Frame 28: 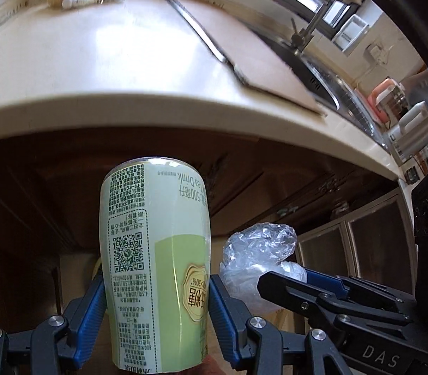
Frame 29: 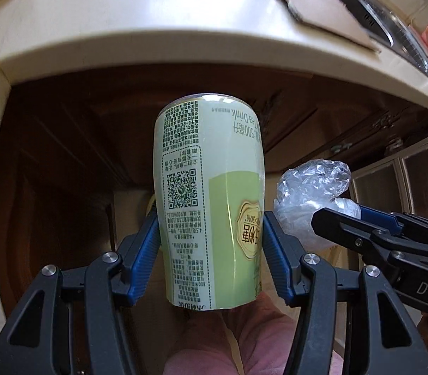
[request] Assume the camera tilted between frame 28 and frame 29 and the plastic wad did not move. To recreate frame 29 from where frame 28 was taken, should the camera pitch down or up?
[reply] Down.
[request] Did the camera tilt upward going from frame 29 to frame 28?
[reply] Yes.
